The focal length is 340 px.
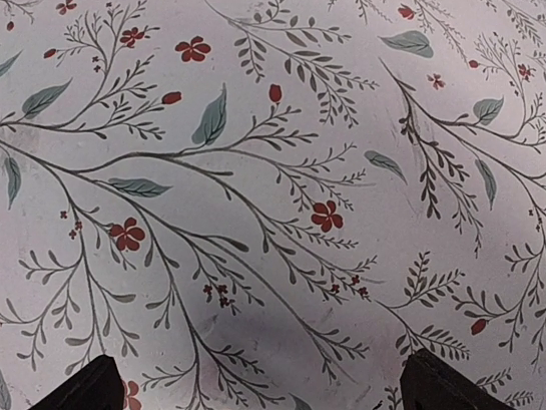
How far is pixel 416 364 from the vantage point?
9.2cm

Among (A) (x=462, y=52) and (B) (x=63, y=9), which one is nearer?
(B) (x=63, y=9)

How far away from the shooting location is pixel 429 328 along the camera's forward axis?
146 millimetres

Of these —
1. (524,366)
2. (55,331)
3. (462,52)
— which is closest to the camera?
(55,331)

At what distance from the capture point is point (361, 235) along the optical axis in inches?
5.89

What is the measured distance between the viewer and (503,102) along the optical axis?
0.173 metres

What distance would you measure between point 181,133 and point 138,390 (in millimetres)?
118

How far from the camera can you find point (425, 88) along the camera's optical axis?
167 millimetres

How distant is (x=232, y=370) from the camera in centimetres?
13.4

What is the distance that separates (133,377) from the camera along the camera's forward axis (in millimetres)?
129

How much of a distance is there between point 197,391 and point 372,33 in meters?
0.201

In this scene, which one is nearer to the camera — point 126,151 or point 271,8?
point 126,151

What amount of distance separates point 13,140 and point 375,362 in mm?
210

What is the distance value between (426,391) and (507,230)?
0.397ft

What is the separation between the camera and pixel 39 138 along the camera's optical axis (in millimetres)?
141

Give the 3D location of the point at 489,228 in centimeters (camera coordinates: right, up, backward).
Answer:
(11.6, -1.3, -15.8)

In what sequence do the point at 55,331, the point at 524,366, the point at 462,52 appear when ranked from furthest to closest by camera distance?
the point at 462,52 → the point at 524,366 → the point at 55,331

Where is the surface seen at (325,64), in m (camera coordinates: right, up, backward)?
(0.027, 0.071, -0.162)

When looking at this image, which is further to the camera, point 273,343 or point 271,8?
point 271,8

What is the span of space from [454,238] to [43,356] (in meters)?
0.208

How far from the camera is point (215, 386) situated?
13.2 cm

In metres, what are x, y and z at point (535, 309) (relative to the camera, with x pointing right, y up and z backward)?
(0.155, -0.061, -0.154)

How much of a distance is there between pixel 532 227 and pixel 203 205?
0.604ft
